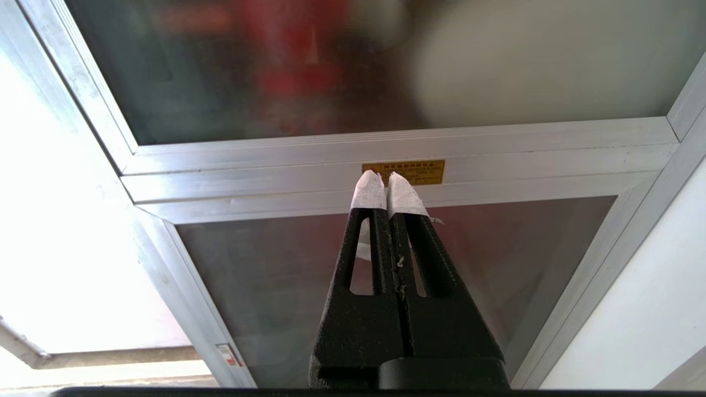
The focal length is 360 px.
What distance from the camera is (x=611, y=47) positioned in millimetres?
329

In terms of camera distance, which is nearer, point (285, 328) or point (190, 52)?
point (190, 52)

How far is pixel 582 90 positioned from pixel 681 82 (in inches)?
3.64

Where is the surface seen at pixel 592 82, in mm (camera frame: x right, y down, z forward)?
(235, -116, 349)

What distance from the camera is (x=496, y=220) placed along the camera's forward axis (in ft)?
1.44

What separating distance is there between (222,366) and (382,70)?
1.973 ft

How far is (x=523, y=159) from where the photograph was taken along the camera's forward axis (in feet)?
1.25

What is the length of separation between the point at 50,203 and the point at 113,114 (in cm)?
47.5

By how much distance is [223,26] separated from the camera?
1.002 feet

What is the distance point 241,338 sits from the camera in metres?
0.60

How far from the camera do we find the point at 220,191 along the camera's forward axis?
0.39 meters

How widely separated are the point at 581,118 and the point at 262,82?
1.080ft

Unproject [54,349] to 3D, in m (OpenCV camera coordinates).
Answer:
(-0.868, 0.436, 1.016)

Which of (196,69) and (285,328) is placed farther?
(285,328)

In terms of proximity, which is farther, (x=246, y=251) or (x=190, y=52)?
(x=246, y=251)

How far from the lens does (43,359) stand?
1031mm

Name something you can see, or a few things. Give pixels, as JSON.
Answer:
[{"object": "small brass nameplate", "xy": [402, 172]}]

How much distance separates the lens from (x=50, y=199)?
0.66 m
